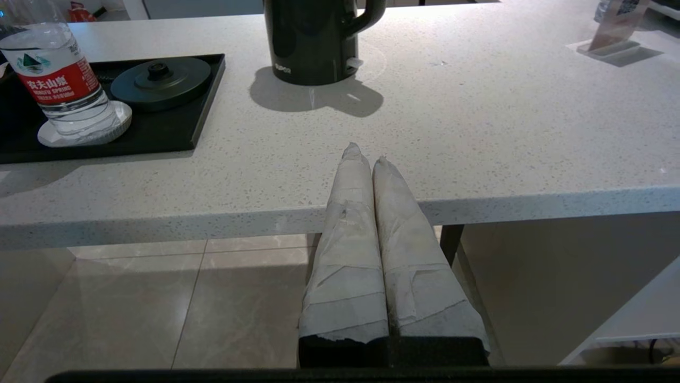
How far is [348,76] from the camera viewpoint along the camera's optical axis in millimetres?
477

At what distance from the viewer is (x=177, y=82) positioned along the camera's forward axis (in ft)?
1.49

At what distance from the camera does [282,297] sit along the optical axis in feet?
3.63

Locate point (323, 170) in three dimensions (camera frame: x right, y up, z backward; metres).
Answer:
(-0.017, 0.021, -0.343)

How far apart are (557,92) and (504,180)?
0.20 metres

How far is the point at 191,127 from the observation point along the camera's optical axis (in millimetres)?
403

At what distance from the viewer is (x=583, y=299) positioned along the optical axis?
62.2 centimetres

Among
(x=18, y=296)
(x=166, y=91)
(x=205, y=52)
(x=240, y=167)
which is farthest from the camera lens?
(x=18, y=296)

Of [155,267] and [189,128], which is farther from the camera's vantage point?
[155,267]

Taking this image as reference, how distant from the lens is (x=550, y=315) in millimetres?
714

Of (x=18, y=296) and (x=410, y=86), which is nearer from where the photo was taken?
(x=410, y=86)

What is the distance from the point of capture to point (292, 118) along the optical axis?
1.346ft

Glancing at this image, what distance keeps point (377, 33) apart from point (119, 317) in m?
1.13

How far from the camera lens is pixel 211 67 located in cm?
50.5

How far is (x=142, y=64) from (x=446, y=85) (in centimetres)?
44.2

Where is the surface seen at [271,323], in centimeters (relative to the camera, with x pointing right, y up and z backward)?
(-21.6, -41.0, -104.7)

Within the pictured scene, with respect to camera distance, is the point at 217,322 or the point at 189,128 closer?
the point at 189,128

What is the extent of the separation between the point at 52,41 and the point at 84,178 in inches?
5.18

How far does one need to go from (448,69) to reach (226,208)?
36.2 centimetres

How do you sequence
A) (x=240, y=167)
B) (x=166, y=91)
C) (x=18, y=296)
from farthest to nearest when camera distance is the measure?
(x=18, y=296) > (x=166, y=91) > (x=240, y=167)

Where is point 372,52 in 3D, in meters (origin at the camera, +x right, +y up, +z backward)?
(0.049, 0.215, -0.525)

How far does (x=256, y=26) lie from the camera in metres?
0.62

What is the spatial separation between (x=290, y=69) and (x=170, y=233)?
26.3 cm
